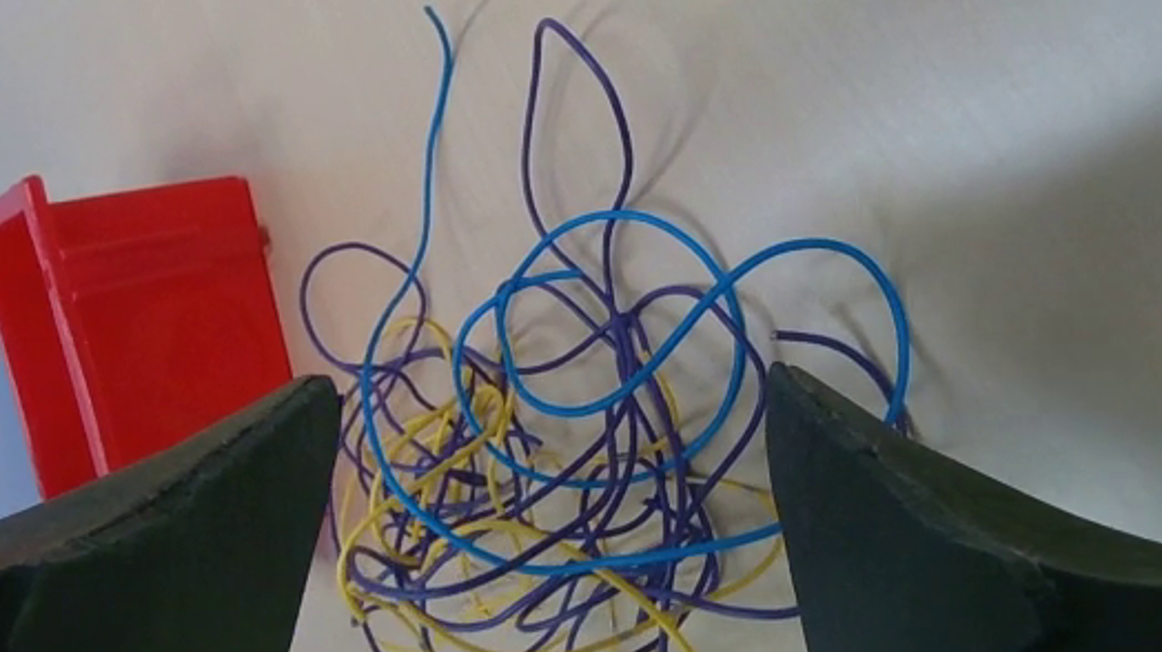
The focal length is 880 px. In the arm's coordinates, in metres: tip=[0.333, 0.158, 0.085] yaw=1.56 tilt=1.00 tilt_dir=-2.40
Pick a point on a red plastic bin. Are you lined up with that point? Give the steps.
Red plastic bin: pixel (129, 296)
Where the gripper would land if lowered vertically: (762, 324)
Offset right in the picture ≈ -0.223 m
Offset up in the picture ≈ -0.018 m (measured parallel to the ground, though from here the point appears above the landing spot)
Picture right, in the arm's axes = (cos(yaw), sin(yaw)) = (cos(1.56), sin(1.56)) = (0.011, 1.000)
Picture up, in the arm's axes = (-sin(yaw), cos(yaw)) = (-1.000, 0.011)
Move = offset right * picture right + offset up * picture up = -0.223 * (0.011, 1.000) + (-0.018) * (-1.000, 0.011) = (0.016, -0.223) m
Goal = tip + move = (0.333, 0.158) + (0.016, -0.223) = (0.349, -0.065) m
Distance to move = sqrt(0.016^2 + (-0.223)^2) = 0.224 m
Lined up (within 0.02 m)? 0.224 >= 0.02, so no
